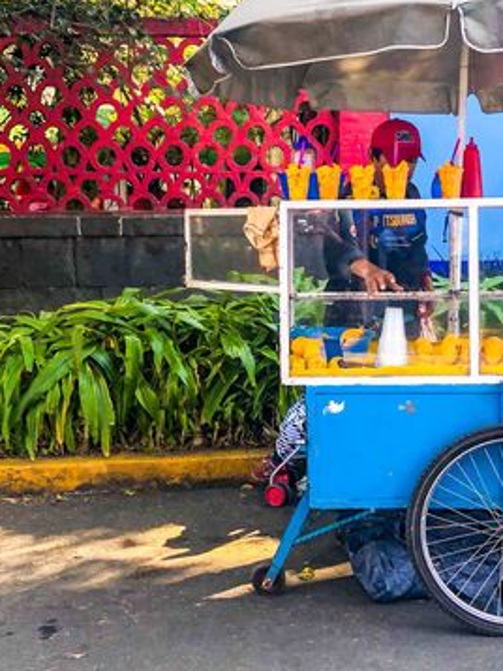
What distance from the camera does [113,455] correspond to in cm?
546

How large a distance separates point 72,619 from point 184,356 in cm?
206

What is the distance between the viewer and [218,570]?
4.23 m

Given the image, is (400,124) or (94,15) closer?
(400,124)

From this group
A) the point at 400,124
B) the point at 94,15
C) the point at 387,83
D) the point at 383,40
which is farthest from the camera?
the point at 94,15

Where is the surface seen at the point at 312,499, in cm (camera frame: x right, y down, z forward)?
(21, 57, 361)

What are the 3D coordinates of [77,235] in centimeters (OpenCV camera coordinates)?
(-137, -79, 813)

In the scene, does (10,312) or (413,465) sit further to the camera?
(10,312)

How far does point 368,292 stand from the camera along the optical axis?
3646 mm

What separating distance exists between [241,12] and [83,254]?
4681mm

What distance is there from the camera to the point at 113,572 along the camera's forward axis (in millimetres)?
4242

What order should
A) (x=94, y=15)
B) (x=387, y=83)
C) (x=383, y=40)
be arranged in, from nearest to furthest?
(x=383, y=40) < (x=387, y=83) < (x=94, y=15)

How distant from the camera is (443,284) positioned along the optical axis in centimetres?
373

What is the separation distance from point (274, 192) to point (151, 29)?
1.61 meters

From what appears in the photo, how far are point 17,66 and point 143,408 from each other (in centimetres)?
376

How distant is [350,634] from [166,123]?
17.6ft

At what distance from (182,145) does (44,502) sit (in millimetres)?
3817

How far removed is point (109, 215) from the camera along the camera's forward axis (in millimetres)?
8107

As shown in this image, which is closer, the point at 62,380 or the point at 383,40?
the point at 383,40

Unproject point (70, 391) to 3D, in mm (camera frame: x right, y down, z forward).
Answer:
(-924, 286, 5303)

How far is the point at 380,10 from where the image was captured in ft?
10.7

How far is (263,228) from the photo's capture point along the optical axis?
3.92 meters

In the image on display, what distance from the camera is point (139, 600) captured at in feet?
12.9
